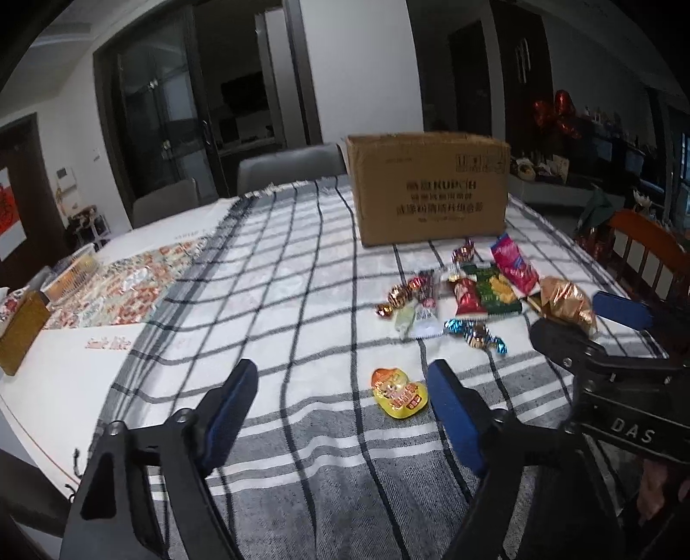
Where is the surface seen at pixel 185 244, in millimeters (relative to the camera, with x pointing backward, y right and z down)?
(-538, -366, -113)

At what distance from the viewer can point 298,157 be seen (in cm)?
78.9

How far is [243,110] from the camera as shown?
9.391 feet

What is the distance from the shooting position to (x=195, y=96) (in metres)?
1.138

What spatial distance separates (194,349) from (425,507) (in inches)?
10.87

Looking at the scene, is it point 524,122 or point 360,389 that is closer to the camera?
point 360,389

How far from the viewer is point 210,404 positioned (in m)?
0.076

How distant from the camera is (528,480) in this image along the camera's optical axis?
0.379 ft

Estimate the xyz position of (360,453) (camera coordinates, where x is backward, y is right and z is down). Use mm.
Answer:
(-163, 13, 114)

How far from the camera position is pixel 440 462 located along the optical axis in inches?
5.82

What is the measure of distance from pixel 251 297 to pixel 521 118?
2.827 metres

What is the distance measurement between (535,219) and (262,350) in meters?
0.536

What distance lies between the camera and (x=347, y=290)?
313mm

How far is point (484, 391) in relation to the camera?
184mm

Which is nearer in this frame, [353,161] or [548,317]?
[548,317]

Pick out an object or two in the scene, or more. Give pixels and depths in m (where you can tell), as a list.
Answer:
- brown cardboard box [429, 188]: 0.323 m
- yellow snack pack [399, 393]: 0.184 m
- patterned mat [125, 284]: 0.441 m
- tissue box [20, 328]
- basket [73, 269]

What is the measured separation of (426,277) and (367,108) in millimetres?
1377

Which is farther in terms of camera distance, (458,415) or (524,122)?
(524,122)
